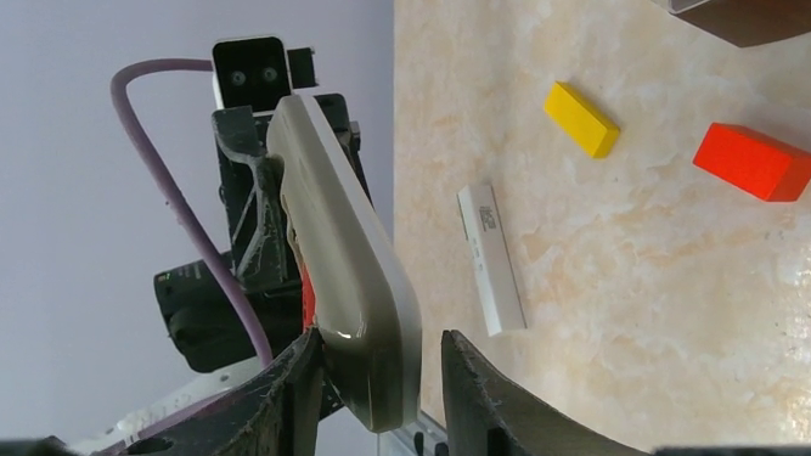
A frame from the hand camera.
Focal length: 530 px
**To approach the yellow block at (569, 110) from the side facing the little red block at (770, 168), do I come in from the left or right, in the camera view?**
right

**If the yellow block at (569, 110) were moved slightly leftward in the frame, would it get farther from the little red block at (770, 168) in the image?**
yes

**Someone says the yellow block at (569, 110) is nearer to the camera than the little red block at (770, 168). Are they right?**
no

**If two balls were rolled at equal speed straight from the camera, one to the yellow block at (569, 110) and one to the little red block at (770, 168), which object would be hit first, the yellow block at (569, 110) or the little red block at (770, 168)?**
the little red block

